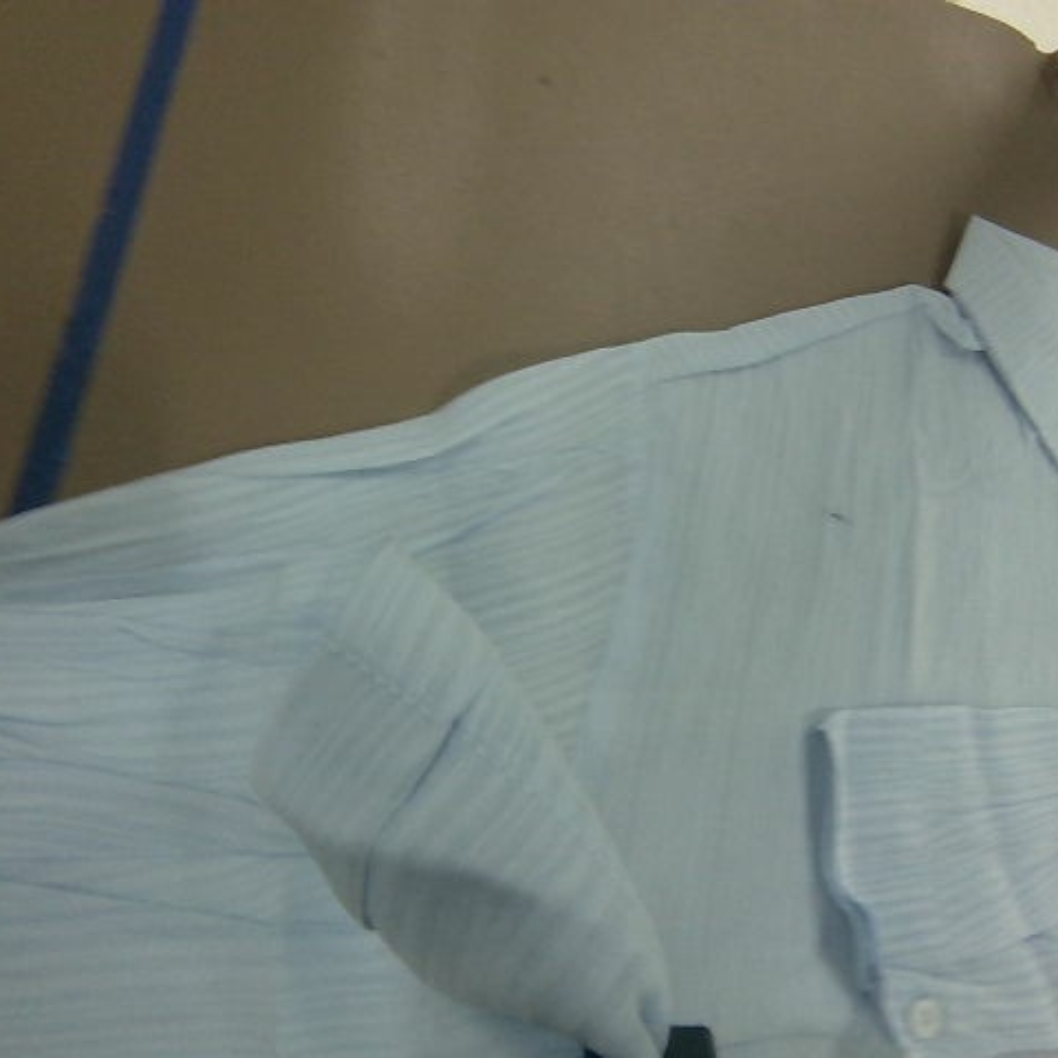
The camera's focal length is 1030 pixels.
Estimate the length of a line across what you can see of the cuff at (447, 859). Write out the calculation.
Real span ≈ 5.1 cm
Edges: (362, 922), (571, 771)
Span in pixels = √((571 − 362)² + (922 − 771)²) = 258 px
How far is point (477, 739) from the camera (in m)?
0.201
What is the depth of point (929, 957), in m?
0.362
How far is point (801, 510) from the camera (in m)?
0.376
